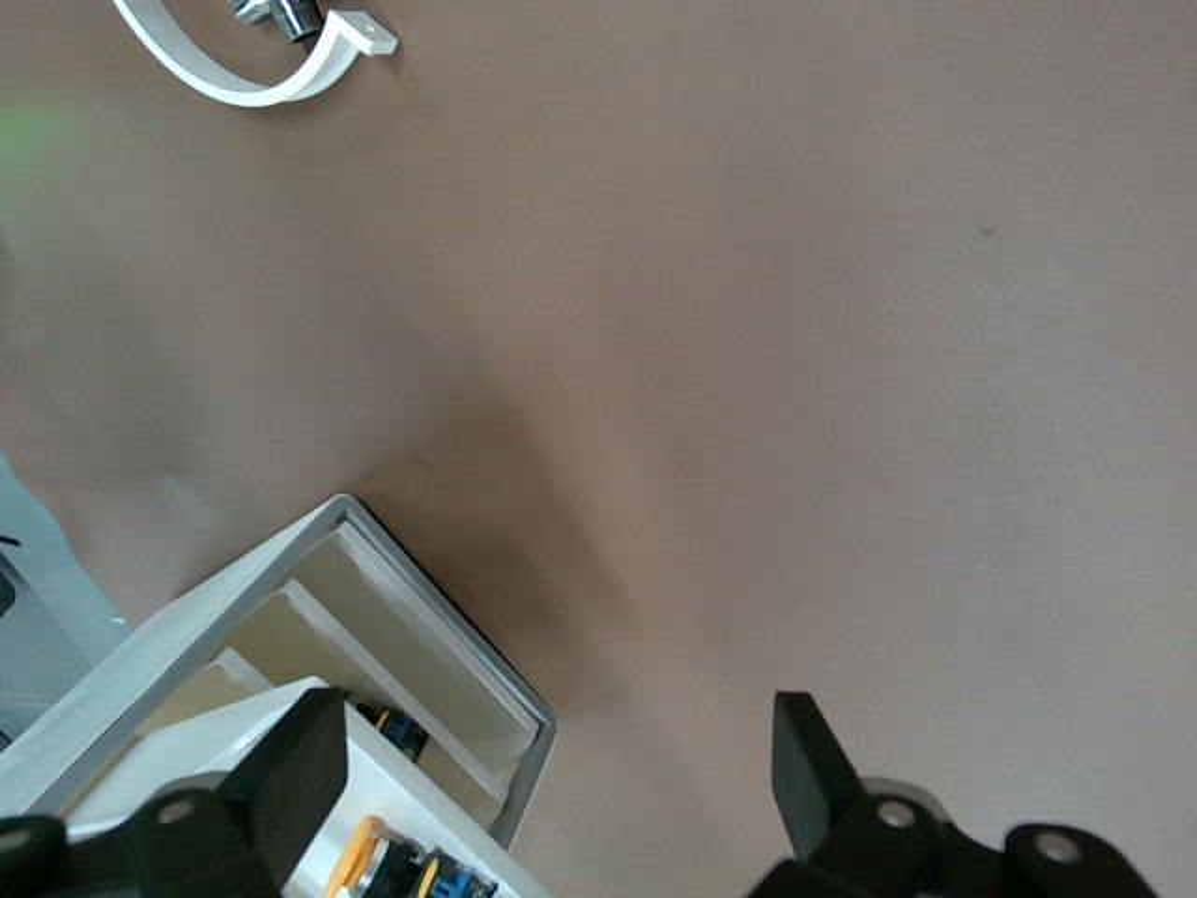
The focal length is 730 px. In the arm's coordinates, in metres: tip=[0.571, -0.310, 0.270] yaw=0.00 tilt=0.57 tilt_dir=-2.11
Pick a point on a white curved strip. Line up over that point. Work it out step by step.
White curved strip: pixel (350, 32)
Where the gripper would land: (745, 304)
Error right in the image ≈ -0.199 m
Error up in the image ≈ 0.128 m
Image right, in the arm's axes = (cos(yaw), sin(yaw)) = (cos(0.00), sin(0.00)) = (1.000, 0.000)
Image up, in the arm's axes = (-sin(yaw), cos(yaw)) = (0.000, 1.000)
Move = error right × image right + error up × image up = -0.199 × (1.000, 0.000) + 0.128 × (0.000, 1.000) = (-0.199, 0.128) m
Goal = tip + move = (0.571, -0.310) + (-0.199, 0.128) = (0.372, -0.182) m
Length of the move = √((-0.199)² + 0.128²) = 0.237 m
Lined up to begin with (within 0.02 m)? 0.237 ≥ 0.02, so no
